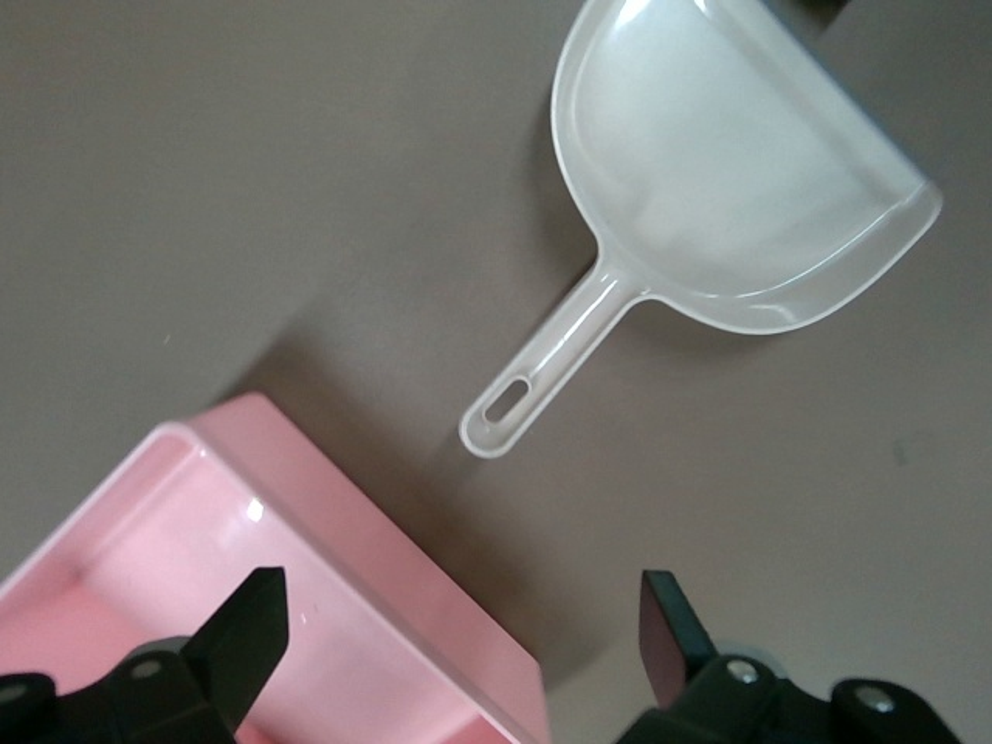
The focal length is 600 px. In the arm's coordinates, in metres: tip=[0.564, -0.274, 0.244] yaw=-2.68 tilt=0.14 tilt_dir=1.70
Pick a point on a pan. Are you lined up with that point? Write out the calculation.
Pan: pixel (746, 200)
Where the gripper would land: (495, 424)
Error right in the image ≈ 0.153 m
Error up in the image ≈ 0.118 m
Image right, in the arm's axes = (cos(yaw), sin(yaw)) = (cos(-2.68), sin(-2.68)) = (-0.895, -0.445)
Image up, in the arm's axes = (-sin(yaw), cos(yaw)) = (0.445, -0.895)
Move = error right × image right + error up × image up = 0.153 × (-0.895, -0.445) + 0.118 × (0.445, -0.895) = (-0.084, -0.174) m
New position = tip + move = (0.564, -0.274) + (-0.084, -0.174) = (0.480, -0.448) m
Distance to move = √((-0.084)² + (-0.174)²) = 0.193 m
Lined up (within 0.02 m)? 0.193 ≥ 0.02, so no
